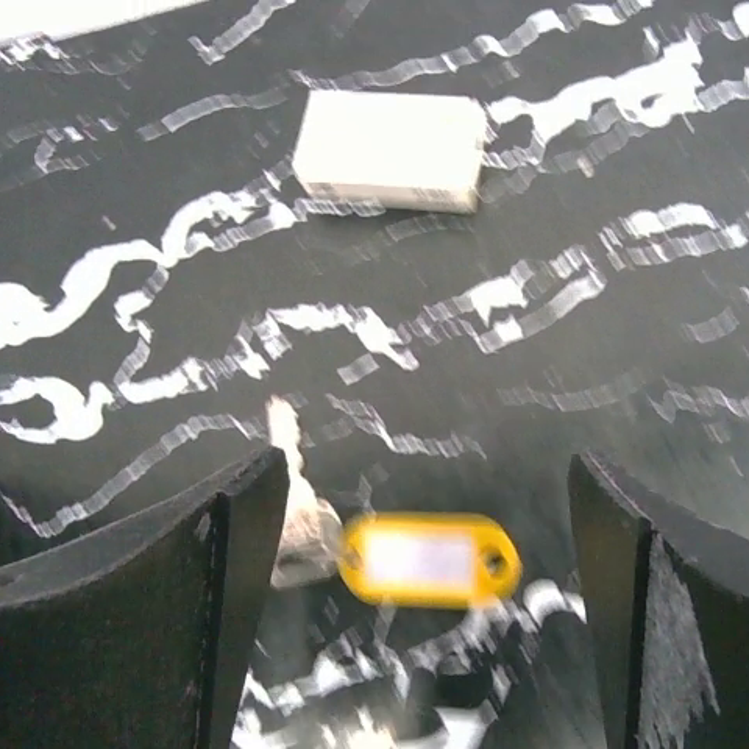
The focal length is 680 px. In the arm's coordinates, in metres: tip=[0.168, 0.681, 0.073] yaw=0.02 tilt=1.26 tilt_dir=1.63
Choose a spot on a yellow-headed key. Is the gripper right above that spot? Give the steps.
Yellow-headed key: pixel (429, 559)
Where the gripper would land: (448, 503)
Error right in the image ~ -0.004 m
Error up in the image ~ -0.015 m
Image right, in the arm's axes = (cos(yaw), sin(yaw)) = (cos(0.02), sin(0.02)) = (1.000, 0.020)
Image up, in the arm's axes = (-sin(yaw), cos(yaw)) = (-0.020, 1.000)
Move = error right * image right + error up * image up = -0.004 * (1.000, 0.020) + (-0.015) * (-0.020, 1.000) = (-0.004, -0.015) m
New position = tip + move = (0.168, 0.681) + (-0.004, -0.015) = (0.164, 0.666) m
Length of the move = sqrt((-0.004)**2 + (-0.015)**2) = 0.016 m
Lined up (within 0.02 m)? 0.016 < 0.02, so yes
